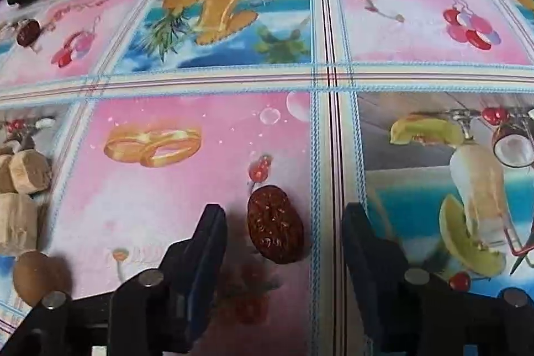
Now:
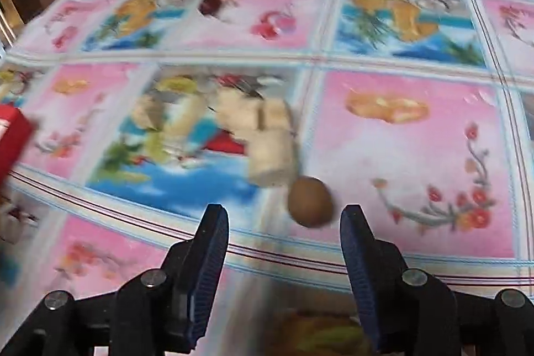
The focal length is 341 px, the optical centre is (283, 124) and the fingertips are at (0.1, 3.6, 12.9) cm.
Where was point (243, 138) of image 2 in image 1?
out of view
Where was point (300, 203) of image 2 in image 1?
[21, 287]
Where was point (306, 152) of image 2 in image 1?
[54, 214]
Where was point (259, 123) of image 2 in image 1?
[2, 185]
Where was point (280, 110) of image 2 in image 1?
[19, 167]
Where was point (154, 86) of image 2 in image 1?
out of view
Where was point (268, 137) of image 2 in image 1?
[0, 204]
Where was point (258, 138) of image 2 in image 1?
out of view
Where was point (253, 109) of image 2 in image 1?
out of view
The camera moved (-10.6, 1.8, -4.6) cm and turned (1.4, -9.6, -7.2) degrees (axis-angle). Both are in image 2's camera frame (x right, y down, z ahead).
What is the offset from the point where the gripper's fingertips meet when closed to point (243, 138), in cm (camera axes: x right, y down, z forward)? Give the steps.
Same point in image 1: out of view, so can't triangulate
Depth by eye ~ 19.2 cm
Right of the camera = (x - centre x) * depth / focal length = (243 - 283) * 19.2 / 341 = -2.3 cm
Down from the camera = (y - centre y) * depth / focal length = (138 - 124) * 19.2 / 341 = 0.8 cm
From the fingertips = (right, down, depth) - fingertips = (-2.3, 0.8, 19.2) - (0.1, 3.6, 12.9) = (-2.4, -2.8, 6.3) cm
Would closing now pinch that exact spot? no
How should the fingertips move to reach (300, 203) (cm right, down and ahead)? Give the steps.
Same point in image 1: (21, 287)
Lens distortion: too large to triangulate
Depth by eye ~ 15.8 cm
Right of the camera = (x - centre x) * depth / focal length = (300 - 283) * 15.8 / 341 = 0.8 cm
Down from the camera = (y - centre y) * depth / focal length = (203 - 124) * 15.8 / 341 = 3.7 cm
From the fingertips = (right, down, depth) - fingertips = (0.8, 3.7, 15.8) - (0.1, 3.6, 12.9) = (0.7, 0.1, 2.9) cm
Would closing now pinch that exact spot? no
